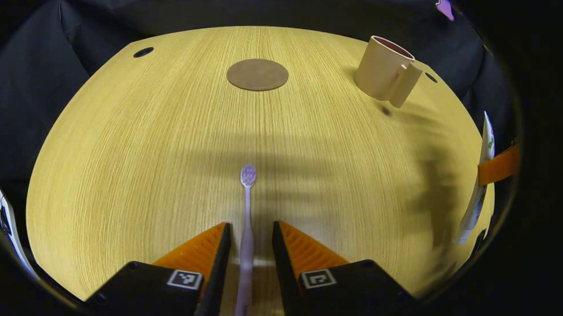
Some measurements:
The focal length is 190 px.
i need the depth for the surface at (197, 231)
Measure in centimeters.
Looks like 13.1 centimeters.
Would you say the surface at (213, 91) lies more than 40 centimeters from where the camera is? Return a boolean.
false
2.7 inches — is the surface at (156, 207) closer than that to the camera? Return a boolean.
false
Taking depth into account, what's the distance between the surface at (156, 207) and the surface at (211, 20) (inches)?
Straight line: 19.5 inches.
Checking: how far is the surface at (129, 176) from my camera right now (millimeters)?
It's about 141 millimeters away.
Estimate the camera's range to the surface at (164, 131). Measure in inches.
6.8 inches, roughly.
